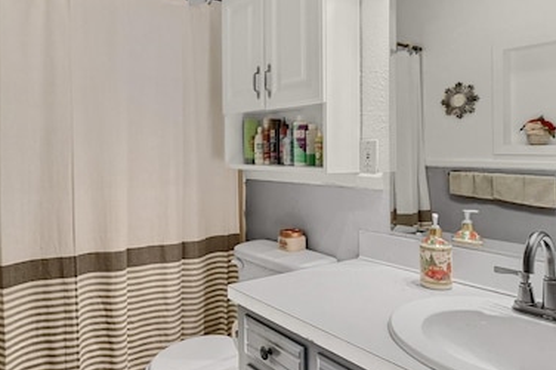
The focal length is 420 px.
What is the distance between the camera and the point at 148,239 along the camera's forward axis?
6.38 ft

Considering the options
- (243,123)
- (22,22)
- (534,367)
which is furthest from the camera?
(243,123)

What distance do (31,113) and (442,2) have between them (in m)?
1.56

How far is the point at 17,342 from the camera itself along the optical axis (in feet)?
5.20

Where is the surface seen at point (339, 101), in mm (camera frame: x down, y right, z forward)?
(-311, 217, 1572)

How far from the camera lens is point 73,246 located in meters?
1.70

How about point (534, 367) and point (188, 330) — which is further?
point (188, 330)

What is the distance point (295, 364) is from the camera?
1.09 metres

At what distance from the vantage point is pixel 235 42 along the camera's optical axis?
6.06ft

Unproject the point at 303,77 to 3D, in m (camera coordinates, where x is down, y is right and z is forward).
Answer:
(-0.40, 0.09, 1.57)

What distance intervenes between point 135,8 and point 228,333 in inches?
67.0

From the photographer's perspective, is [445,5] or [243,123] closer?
[445,5]

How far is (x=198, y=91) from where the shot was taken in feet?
6.81

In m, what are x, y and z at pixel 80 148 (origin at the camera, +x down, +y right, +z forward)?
(-0.15, -0.84, 1.70)

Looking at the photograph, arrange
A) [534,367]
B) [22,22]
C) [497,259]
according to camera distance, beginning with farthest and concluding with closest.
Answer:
[22,22] > [497,259] > [534,367]

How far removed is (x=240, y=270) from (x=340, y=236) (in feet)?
1.69

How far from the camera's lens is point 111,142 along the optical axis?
70.2 inches

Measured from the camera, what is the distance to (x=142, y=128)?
1889mm

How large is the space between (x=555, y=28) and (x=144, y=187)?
1.60 m

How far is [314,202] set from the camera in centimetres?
189

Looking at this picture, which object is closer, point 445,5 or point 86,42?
point 445,5

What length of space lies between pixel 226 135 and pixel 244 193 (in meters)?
0.41

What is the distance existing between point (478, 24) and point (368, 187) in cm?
65
